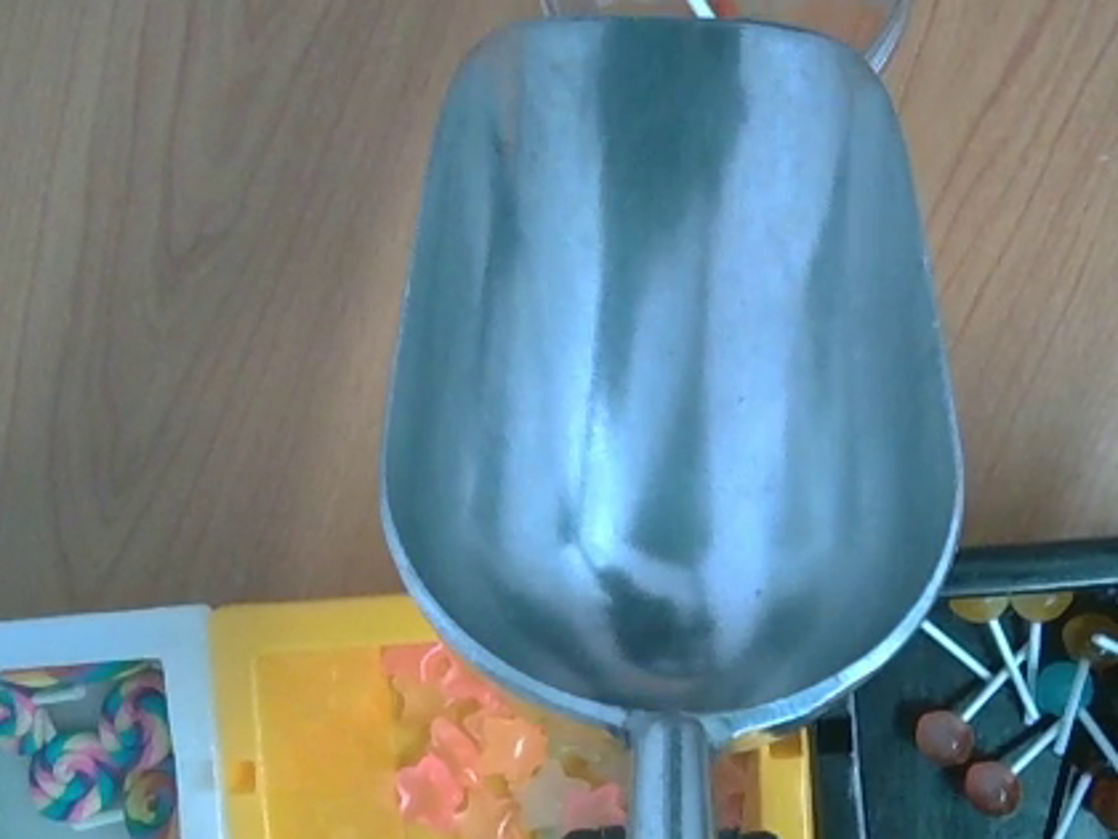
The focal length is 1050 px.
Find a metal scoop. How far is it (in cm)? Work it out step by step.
Pixel: (672, 443)
Endpoints: (405, 581), (938, 581)
Span in pixels = 938 - 405 = 533 px
Physical span ≈ 5.2 cm
Depth = focal length * physical span / span in pixels = 1050 * 5.2 / 533 = 10.2 cm
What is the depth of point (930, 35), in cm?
27.2
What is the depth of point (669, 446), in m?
0.11
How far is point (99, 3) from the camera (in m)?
0.29
